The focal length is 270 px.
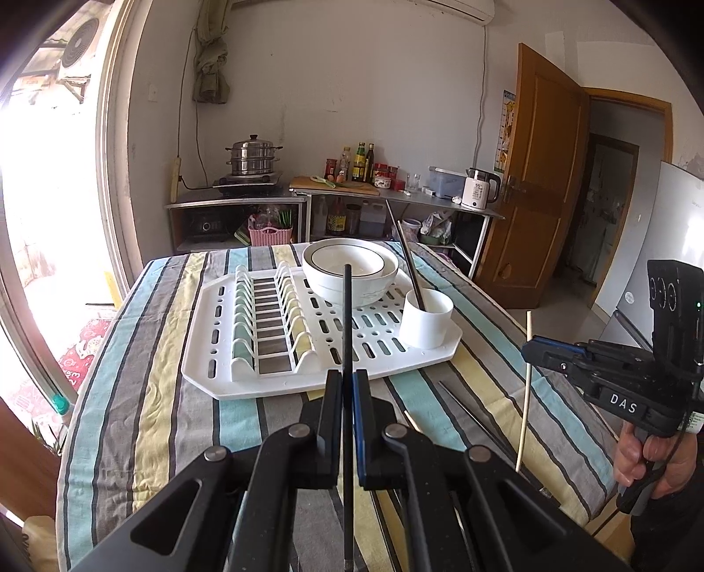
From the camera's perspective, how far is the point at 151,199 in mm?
871

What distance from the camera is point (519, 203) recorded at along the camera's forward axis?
4.362ft

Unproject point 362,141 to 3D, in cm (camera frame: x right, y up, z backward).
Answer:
(7.9, 99.9, -140.4)

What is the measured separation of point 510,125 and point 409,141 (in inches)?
27.15

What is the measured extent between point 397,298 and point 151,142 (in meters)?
1.129

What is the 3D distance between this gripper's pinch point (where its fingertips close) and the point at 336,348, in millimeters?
216

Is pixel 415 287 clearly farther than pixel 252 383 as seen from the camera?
Yes

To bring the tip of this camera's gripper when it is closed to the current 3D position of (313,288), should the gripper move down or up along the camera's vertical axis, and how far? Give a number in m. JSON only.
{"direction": "up", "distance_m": 0.063}

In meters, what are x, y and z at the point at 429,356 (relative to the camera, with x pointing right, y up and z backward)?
(0.105, -0.064, -0.338)

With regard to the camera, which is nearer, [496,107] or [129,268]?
[129,268]

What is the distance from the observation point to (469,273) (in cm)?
153.0

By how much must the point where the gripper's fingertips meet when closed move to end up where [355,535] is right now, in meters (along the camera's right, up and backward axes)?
(0.006, -0.152, -0.033)

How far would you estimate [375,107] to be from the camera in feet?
4.262

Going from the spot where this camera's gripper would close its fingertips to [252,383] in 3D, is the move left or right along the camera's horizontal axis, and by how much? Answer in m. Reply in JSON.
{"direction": "left", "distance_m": 0.106}

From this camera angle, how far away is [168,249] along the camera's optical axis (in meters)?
1.129

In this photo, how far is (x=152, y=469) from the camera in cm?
17.4

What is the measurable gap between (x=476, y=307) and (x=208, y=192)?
1.348 metres

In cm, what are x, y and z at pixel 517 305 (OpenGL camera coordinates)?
(131.1, 1.7, -181.9)

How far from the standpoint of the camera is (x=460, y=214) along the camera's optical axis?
62.69 inches

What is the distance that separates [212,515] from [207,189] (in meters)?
1.597

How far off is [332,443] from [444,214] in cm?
162.7

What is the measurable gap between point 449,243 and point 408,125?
0.830 m

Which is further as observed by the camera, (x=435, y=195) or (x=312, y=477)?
(x=435, y=195)

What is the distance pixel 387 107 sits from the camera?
1305mm

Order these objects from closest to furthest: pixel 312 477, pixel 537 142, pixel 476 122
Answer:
pixel 312 477
pixel 537 142
pixel 476 122

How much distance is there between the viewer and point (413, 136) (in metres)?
1.421

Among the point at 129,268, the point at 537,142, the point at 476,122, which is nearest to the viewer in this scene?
the point at 129,268
